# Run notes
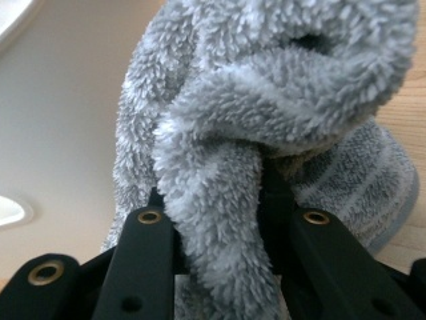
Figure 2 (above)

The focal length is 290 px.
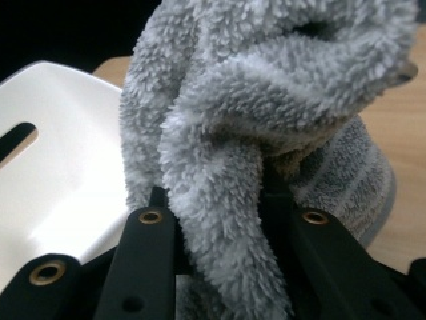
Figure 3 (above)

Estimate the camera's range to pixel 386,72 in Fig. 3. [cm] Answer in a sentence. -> Pixel 386,72 in Fig. 3 lies at roughly 6.4 centimetres from the camera.
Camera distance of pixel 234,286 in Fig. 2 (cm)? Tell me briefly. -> The scene depth at pixel 234,286 in Fig. 2 is 7.0 centimetres.
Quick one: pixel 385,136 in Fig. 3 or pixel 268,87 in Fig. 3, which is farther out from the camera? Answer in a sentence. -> Of the pair pixel 268,87 in Fig. 3 and pixel 385,136 in Fig. 3, the one farther out is pixel 385,136 in Fig. 3.
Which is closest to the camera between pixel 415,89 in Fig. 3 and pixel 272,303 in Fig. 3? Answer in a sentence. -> Comparing how far pixel 415,89 in Fig. 3 and pixel 272,303 in Fig. 3 are from the camera, the nearer is pixel 272,303 in Fig. 3.
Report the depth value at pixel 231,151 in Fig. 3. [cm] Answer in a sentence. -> Pixel 231,151 in Fig. 3 lies at roughly 7.7 centimetres from the camera.
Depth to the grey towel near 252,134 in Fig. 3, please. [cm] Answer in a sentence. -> The estimated depth of the grey towel near 252,134 in Fig. 3 from the camera is 7.6 centimetres.
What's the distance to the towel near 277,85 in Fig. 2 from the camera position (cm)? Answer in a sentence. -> The towel near 277,85 in Fig. 2 sits 6.8 centimetres from the camera.
